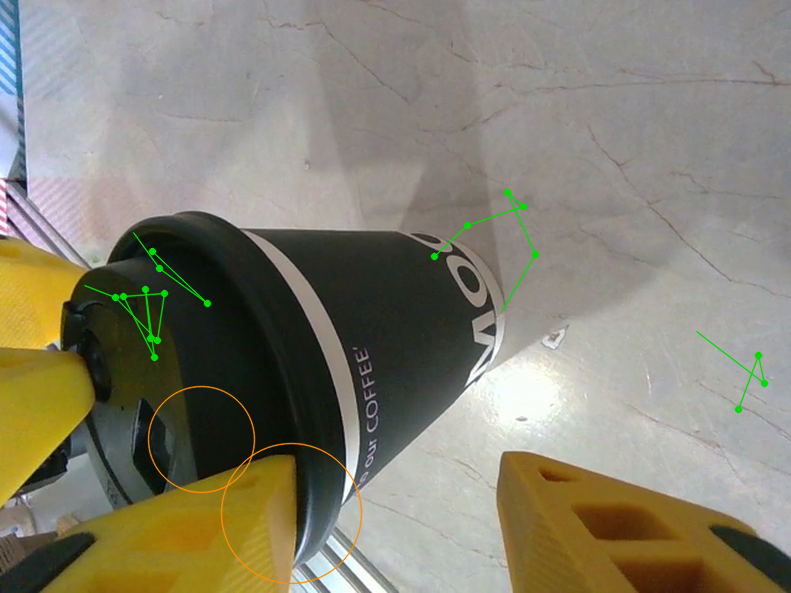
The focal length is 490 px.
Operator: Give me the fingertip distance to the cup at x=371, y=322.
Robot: 3.4 cm
